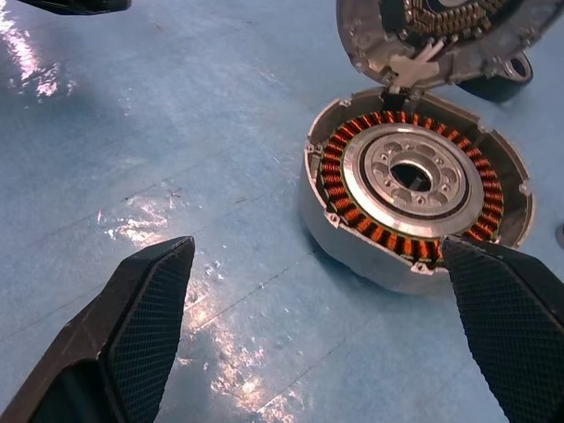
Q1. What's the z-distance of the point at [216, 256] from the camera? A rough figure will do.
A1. roughly 16 cm

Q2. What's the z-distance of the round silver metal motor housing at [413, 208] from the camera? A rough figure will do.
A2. roughly 15 cm

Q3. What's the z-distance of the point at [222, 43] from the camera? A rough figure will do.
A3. roughly 24 cm

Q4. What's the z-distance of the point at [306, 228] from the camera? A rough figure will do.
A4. roughly 17 cm

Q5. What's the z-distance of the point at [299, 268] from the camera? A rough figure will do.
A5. roughly 16 cm

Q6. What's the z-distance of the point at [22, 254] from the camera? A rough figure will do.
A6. roughly 15 cm

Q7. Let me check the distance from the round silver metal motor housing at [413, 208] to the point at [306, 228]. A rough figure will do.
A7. roughly 5 cm

